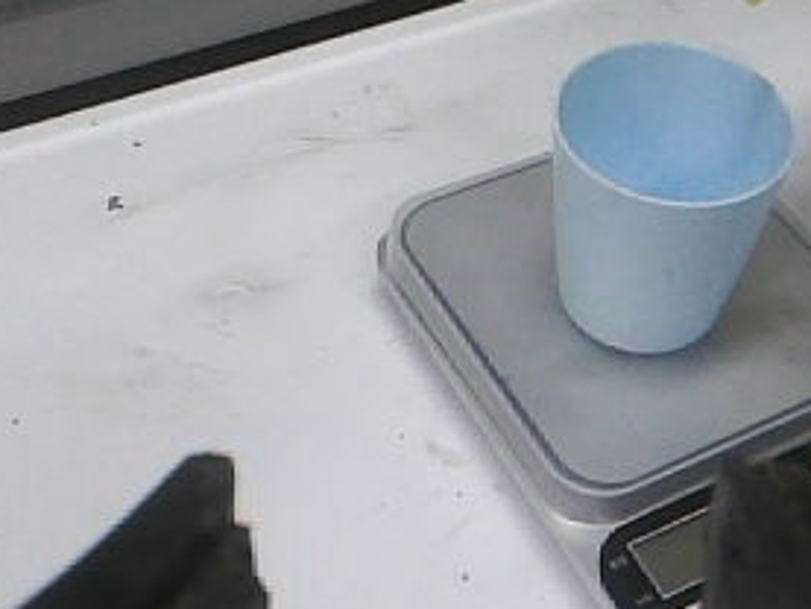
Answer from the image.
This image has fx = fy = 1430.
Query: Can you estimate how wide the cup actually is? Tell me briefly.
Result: Edge to edge, the cup spans 6.6 cm.
